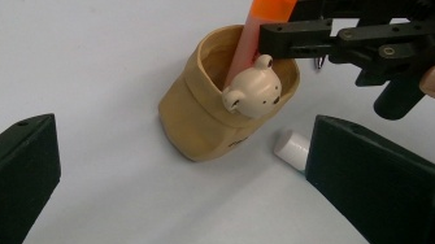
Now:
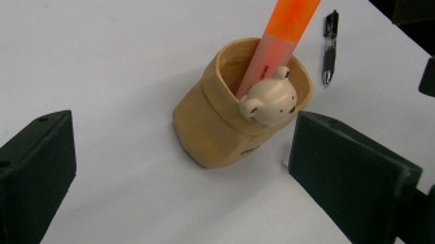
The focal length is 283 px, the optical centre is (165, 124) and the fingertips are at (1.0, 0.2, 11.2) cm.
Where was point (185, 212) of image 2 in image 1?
[173, 208]
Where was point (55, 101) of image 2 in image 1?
[36, 100]
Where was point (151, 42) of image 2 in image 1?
[134, 33]
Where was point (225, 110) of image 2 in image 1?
[208, 103]
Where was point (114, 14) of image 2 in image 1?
[96, 6]
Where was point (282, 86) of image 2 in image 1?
[265, 76]
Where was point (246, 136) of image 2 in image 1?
[231, 129]
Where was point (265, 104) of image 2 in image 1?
[247, 96]
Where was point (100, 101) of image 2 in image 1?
[84, 98]
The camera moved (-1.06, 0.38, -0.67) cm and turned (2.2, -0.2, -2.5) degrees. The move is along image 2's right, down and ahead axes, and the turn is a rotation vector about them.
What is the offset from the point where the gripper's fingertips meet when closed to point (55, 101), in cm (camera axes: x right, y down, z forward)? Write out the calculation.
Same point in image 1: (36, 100)
Lens distortion: small
With the camera's turn undone = (36, 100) rotated by (-2.2, 0.2, 2.5) degrees = (38, 105)
Disparity in x = 38 - 55 = -17 px
Pixels from centre = 38 - 165 = -127 px
Depth = (focal length * move right - pixels from centre * move ahead) / disparity = (283 * (-1.06) - (-127) * (-0.67)) / (-17) = (-299.98 - 85.09) / (-17) = -385.07 / (-17) = 22.7 cm
Right of the camera = (x - centre x) * depth / focal length = (55 - 165) * 22.7 / 283 = -8.8 cm
Down from the camera = (y - centre y) * depth / focal length = (101 - 124) * 22.7 / 283 = -1.8 cm
Offset = (right, down, depth) - fingertips = (-8.8, -1.8, 22.7) - (1.0, 0.2, 11.2) = (-9.8, -2.0, 11.5) cm
If I closed now, would that point be between the fingertips? no
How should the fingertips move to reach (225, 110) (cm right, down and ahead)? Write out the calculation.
Same point in image 1: (208, 103)
Lens distortion: small
With the camera's turn undone = (208, 103) rotated by (-2.2, 0.2, 2.5) degrees = (210, 116)
Disparity in x = 210 - 225 = -15 px
Pixels from centre = 210 - 165 = 45 px
Depth = (focal length * move right - pixels from centre * move ahead) / disparity = (283 * (-1.06) - 45 * (-0.67)) / (-15) = (-299.98 - (-30.15)) / (-15) = -269.83 / (-15) = 18.0 cm
Right of the camera = (x - centre x) * depth / focal length = (225 - 165) * 18.0 / 283 = 3.8 cm
Down from the camera = (y - centre y) * depth / focal length = (110 - 124) * 18.0 / 283 = -0.9 cm
Offset = (right, down, depth) - fingertips = (3.8, -0.9, 18.0) - (1.0, 0.2, 11.2) = (2.8, -1.1, 6.8) cm
If I closed now, would that point be between the fingertips? no
